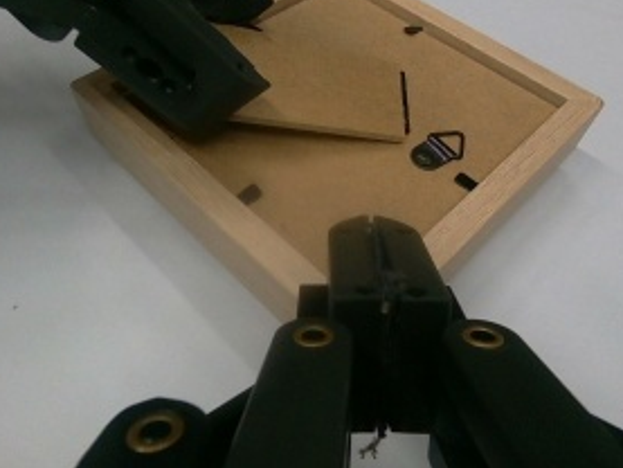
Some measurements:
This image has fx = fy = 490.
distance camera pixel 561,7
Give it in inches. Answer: 9.5 in.
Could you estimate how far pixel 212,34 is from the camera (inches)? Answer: 4.8 in.
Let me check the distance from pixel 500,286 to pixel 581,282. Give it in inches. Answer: 1.0 in.
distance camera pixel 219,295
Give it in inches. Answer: 5.7 in.
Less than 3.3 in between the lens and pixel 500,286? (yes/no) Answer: No.
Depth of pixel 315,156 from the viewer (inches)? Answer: 5.6 in.
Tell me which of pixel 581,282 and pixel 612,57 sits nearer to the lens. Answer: Pixel 581,282.
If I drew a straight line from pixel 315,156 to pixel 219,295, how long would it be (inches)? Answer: 2.0 in.
